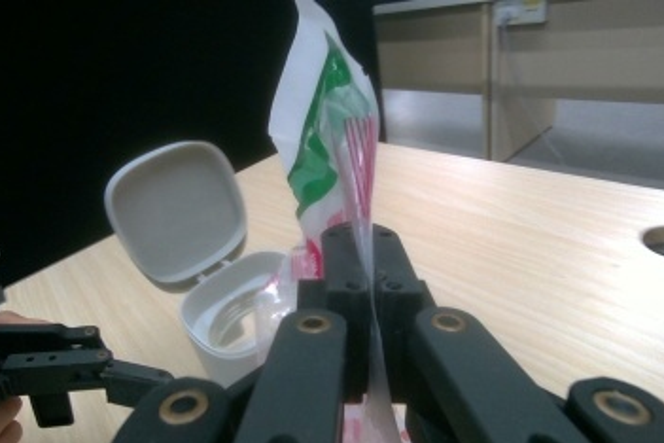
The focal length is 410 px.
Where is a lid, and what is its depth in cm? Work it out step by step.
Position in the image: (174, 199)
Edges: (144, 155), (216, 264)
Size in the image = √((216 − 144)² + (264 − 155)²) = 131 px
Real size ≈ 7.7 cm
Depth = focal length × real size / size in the image = 410 × 7.7 / 131 = 24.1 cm
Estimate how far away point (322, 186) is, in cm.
13.7
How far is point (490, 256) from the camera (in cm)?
36.9
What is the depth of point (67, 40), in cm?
63.6
